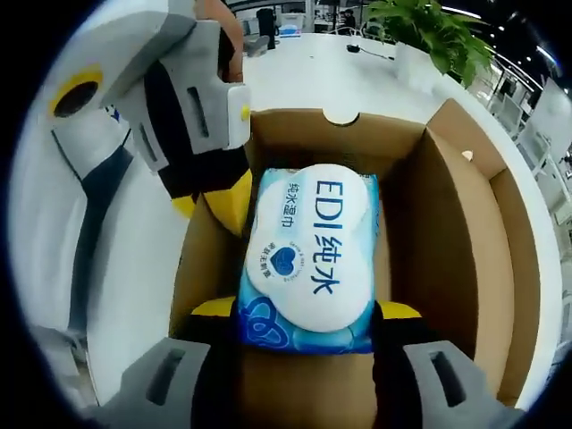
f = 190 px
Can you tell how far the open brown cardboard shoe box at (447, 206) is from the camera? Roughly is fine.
98 mm
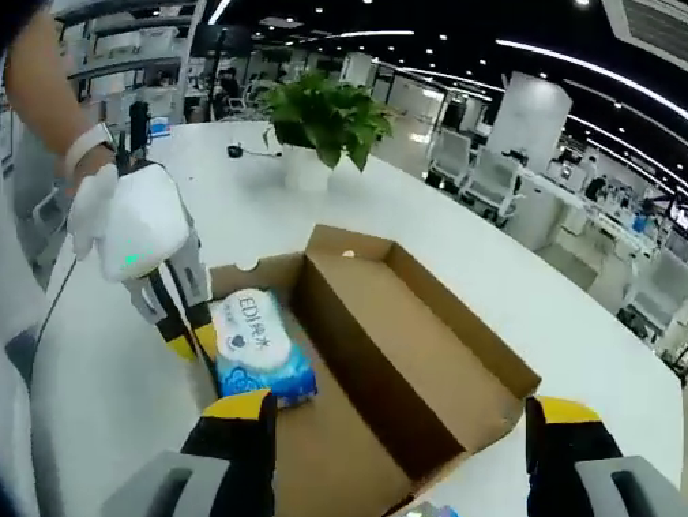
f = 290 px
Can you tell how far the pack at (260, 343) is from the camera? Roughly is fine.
268 mm
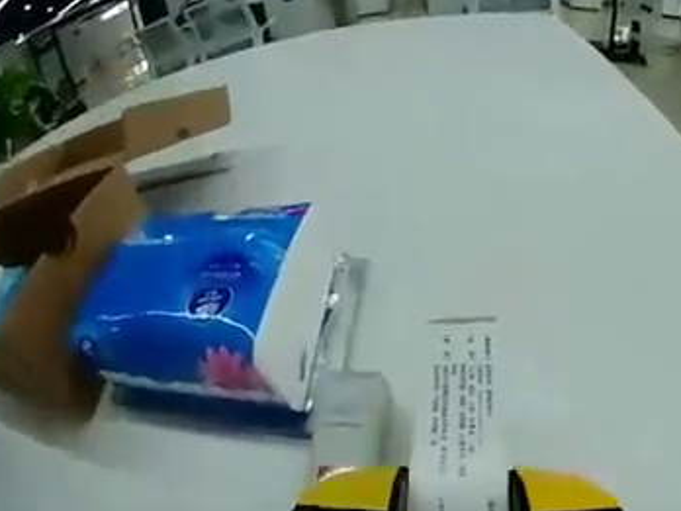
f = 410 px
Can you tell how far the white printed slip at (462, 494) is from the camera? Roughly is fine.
85 mm
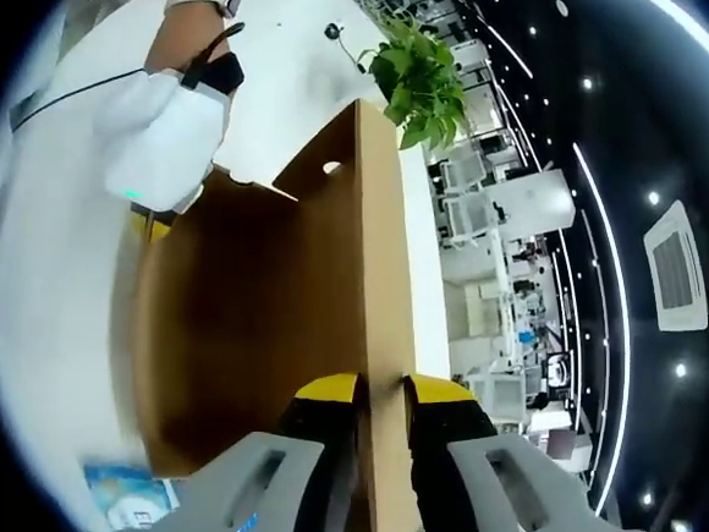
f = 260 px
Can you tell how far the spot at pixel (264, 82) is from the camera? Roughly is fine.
386 mm
